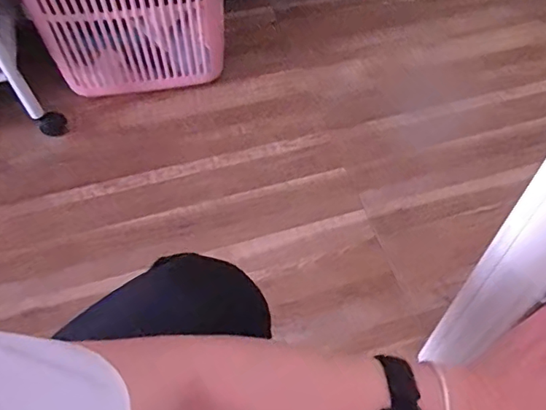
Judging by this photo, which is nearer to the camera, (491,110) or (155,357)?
(155,357)

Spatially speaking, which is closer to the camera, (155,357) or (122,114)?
(155,357)

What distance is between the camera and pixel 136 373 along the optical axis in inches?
12.84

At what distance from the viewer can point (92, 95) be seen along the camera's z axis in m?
1.09

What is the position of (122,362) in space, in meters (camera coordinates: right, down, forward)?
(-0.088, 0.092, 0.327)

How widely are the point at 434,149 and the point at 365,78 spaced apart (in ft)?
0.82

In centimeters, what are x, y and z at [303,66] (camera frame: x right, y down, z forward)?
(6.9, -31.1, 114.2)

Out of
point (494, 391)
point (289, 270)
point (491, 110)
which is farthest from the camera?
point (491, 110)

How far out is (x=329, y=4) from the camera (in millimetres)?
1311

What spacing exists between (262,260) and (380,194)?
249mm

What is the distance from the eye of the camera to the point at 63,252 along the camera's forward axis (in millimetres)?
910

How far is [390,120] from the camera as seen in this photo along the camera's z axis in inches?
41.36

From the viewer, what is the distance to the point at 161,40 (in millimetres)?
1001

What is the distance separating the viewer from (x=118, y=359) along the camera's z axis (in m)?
0.33

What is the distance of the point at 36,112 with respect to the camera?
1.02 metres

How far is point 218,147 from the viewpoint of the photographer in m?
1.04

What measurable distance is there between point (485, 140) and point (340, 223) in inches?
13.91

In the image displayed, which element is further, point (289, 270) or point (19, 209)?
point (19, 209)

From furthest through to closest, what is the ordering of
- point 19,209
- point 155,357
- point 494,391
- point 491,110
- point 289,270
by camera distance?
point 491,110 > point 19,209 > point 289,270 > point 494,391 > point 155,357

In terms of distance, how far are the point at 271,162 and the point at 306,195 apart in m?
0.10

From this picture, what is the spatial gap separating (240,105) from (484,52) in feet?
1.95

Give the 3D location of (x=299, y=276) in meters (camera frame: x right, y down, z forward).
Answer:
(0.045, 0.113, 0.857)

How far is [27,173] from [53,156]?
57 millimetres
